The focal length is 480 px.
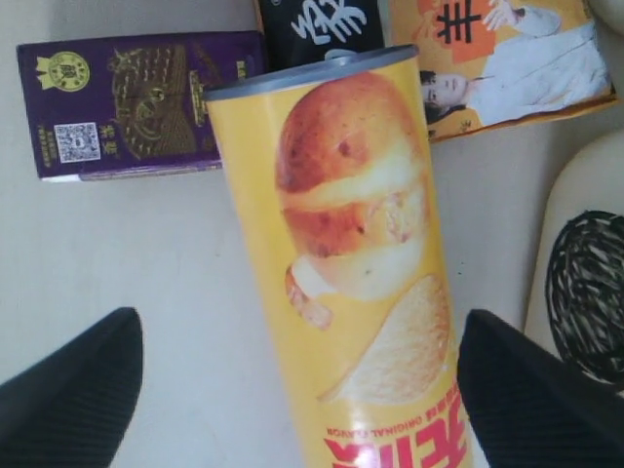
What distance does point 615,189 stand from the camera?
0.18 m

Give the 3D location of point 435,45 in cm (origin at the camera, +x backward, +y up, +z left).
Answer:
(-18.2, 6.3, -4.7)

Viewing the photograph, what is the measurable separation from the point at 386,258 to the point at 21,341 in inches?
6.81

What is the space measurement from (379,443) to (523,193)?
15.1 centimetres

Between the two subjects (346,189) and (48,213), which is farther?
(48,213)

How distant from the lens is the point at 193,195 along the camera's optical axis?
0.22 metres

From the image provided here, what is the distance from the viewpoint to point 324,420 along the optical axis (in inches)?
6.17

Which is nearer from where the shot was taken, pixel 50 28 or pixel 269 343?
pixel 50 28

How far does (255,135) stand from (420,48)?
0.08 meters

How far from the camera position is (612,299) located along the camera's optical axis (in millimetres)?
178

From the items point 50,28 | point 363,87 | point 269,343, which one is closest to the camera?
point 363,87

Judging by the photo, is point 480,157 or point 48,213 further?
point 480,157

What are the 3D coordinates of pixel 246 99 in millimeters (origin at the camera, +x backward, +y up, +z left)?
(-134, 32, 18)

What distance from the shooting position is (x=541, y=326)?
222mm

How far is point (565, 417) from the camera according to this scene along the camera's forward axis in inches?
2.94

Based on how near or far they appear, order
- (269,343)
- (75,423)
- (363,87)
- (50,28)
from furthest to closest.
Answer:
1. (269,343)
2. (50,28)
3. (363,87)
4. (75,423)

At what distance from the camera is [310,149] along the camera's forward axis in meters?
0.13

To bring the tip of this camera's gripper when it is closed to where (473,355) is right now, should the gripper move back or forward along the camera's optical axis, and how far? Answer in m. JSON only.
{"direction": "back", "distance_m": 0.024}

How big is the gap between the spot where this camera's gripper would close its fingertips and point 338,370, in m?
0.04

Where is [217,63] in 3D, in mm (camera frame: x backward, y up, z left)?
(-183, 57, 35)

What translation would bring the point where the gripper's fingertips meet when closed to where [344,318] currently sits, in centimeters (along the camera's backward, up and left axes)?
(-2.4, 0.0, -1.1)

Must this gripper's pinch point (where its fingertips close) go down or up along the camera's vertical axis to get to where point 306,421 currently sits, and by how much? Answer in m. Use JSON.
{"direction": "down", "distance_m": 0.038}

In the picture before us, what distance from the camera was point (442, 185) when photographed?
23.8cm

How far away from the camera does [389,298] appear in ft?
0.47

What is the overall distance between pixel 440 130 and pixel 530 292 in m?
0.11

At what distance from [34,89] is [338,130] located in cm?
11.6

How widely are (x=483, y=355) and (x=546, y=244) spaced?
0.15 meters
